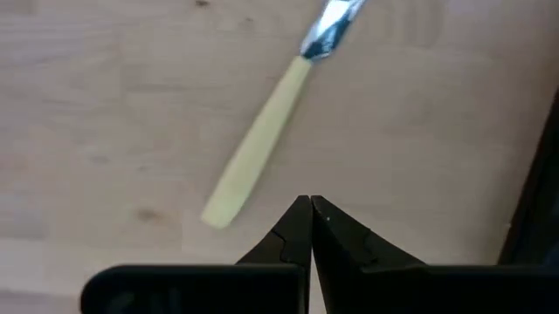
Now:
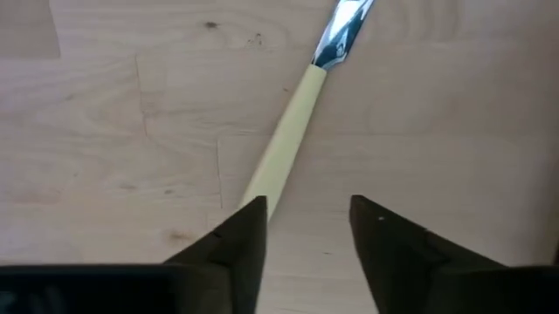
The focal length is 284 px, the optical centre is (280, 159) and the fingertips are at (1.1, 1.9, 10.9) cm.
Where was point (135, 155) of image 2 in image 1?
[111, 127]
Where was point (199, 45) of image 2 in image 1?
[188, 22]
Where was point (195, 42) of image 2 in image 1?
[184, 19]
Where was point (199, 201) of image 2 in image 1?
[174, 181]
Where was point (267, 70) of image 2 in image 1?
[255, 56]
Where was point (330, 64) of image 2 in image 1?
[316, 58]
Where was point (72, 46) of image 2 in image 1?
[49, 6]
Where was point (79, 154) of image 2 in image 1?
[52, 121]
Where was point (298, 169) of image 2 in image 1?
[276, 158]
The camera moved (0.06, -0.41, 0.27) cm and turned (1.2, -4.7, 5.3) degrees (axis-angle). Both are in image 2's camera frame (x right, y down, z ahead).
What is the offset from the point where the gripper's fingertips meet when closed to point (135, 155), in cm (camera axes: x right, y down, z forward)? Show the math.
Match in image 1: (111, 127)
Lens distortion: small
Corrected for the turn = (111, 127) rotated by (-1.2, 4.7, -5.3) degrees = (140, 148)
Shift in y = 148 − 155 = -7 px, too small to triangulate
Estimated depth ≈ 17.9 cm
Right of the camera = (x − centre x) × depth / focal length = (135 − 280) × 17.9 / 284 = -9.1 cm
Down from the camera = (y − centre y) × depth / focal length = (155 − 159) × 17.9 / 284 = -0.3 cm
Offset = (right, down, depth) − fingertips = (-9.1, -0.3, 17.9) − (1.1, 1.9, 10.9) = (-10.2, -2.2, 7.0) cm
Between the fingers? no
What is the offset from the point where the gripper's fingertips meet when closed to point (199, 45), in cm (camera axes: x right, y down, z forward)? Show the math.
Match in image 1: (188, 22)
Lens distortion: small
Corrected for the turn = (188, 22) rotated by (-1.2, 4.7, -5.3) degrees = (202, 40)
Shift in y = 40 − 45 = -5 px, too small to triangulate
Estimated depth ≈ 15.8 cm
Right of the camera = (x − centre x) × depth / focal length = (199 − 280) × 15.8 / 284 = -4.5 cm
Down from the camera = (y − centre y) × depth / focal length = (45 − 159) × 15.8 / 284 = -6.3 cm
Offset = (right, down, depth) − fingertips = (-4.5, -6.3, 15.8) − (1.1, 1.9, 10.9) = (-5.6, -8.2, 4.9) cm
Between the fingers? no
